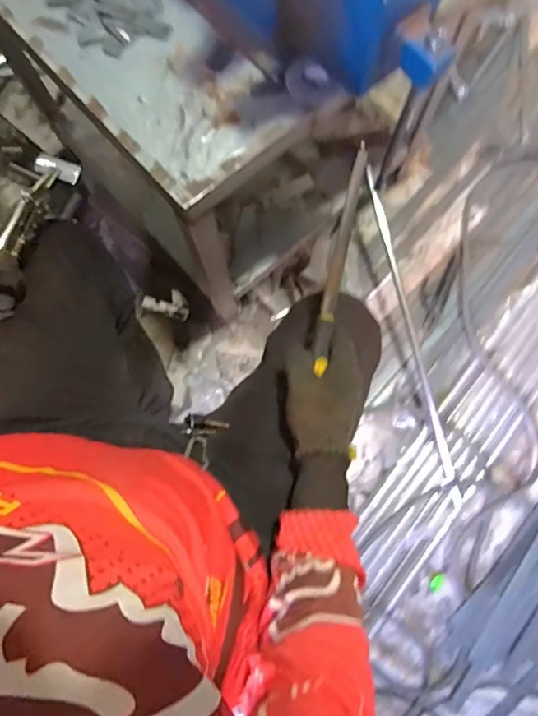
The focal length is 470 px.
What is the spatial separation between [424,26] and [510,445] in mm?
838

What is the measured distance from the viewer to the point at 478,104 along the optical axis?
1.161 meters

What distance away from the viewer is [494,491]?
3.205ft

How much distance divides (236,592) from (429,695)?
0.752m

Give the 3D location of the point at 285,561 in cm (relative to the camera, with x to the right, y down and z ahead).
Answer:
(1.6, 18.2, 43.7)

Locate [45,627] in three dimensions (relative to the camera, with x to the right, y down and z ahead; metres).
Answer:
(-0.094, 0.113, 0.212)

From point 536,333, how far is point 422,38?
2.505 ft

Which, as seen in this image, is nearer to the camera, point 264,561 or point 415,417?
point 264,561

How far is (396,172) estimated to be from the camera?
1125 mm

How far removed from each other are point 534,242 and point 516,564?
72.2 centimetres

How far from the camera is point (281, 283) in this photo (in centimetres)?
109.2

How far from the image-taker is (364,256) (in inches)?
44.12

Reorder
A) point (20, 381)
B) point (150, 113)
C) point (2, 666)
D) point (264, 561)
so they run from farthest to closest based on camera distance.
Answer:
point (150, 113), point (20, 381), point (264, 561), point (2, 666)

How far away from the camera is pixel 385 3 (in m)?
0.433

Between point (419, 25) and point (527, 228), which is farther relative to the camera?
point (527, 228)

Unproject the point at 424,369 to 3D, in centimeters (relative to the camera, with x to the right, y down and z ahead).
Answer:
(35.3, 2.5, 105.4)

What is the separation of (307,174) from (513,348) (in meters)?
0.607

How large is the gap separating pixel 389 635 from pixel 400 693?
0.101 meters

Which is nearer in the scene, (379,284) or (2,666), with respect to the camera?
(2,666)

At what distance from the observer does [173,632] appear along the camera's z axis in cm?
23.3

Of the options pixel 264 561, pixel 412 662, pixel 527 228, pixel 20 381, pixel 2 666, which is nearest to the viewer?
pixel 2 666

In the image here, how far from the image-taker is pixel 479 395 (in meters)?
1.020

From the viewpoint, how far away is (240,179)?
607mm
